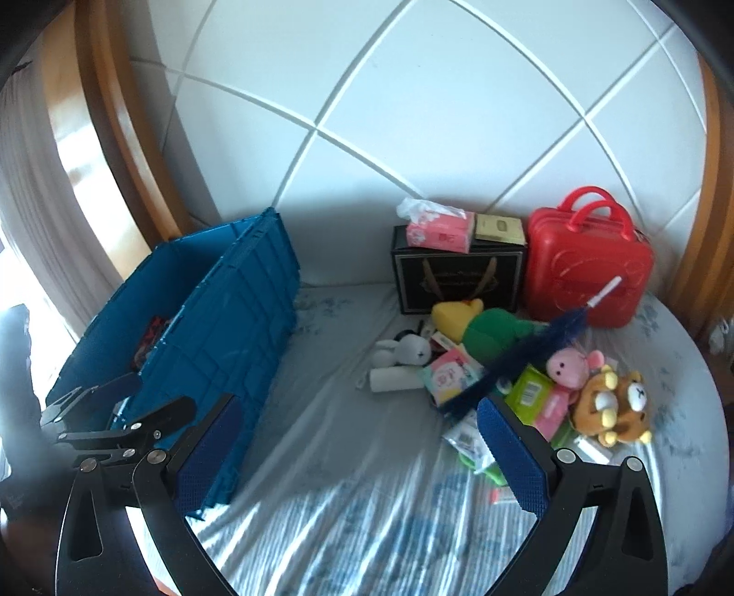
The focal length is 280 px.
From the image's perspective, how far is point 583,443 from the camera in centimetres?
32.9

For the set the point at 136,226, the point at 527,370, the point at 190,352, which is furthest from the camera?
the point at 136,226

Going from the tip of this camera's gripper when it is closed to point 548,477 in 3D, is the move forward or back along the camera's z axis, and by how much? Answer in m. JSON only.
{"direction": "back", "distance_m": 0.071}

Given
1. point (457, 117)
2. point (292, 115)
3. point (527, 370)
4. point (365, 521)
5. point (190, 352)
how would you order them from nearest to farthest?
point (190, 352), point (365, 521), point (527, 370), point (457, 117), point (292, 115)

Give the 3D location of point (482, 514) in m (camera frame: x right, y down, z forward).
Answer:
(0.185, 0.309, 0.323)

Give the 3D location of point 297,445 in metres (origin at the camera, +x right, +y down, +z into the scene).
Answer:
(-0.119, 0.246, 0.475)

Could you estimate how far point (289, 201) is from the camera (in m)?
0.657

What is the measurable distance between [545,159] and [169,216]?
3.072 feet

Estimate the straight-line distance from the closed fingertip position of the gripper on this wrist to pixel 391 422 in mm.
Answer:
389

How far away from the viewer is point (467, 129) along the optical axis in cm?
45.5

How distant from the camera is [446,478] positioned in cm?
38.3

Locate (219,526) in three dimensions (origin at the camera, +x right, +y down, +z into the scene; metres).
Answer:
(-0.268, 0.401, 0.366)

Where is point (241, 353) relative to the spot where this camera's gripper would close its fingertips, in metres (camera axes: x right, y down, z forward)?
(-0.196, 0.028, 0.297)

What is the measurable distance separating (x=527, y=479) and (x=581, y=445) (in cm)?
45.5

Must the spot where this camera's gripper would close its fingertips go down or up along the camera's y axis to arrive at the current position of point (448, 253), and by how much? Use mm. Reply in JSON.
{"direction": "up", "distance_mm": 152}

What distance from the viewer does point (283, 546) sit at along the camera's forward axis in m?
0.339

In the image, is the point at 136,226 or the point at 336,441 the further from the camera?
the point at 136,226

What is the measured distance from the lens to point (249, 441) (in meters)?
0.483

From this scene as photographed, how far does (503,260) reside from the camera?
50.4 cm

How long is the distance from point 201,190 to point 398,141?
0.556 m

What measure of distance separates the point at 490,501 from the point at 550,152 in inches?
26.71

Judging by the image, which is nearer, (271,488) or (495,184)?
(271,488)

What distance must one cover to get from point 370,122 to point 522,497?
0.622 meters

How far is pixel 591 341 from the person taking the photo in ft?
1.550

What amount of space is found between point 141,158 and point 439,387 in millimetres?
873

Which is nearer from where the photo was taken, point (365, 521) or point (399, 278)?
point (365, 521)

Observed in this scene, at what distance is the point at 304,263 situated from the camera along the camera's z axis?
2.590 feet
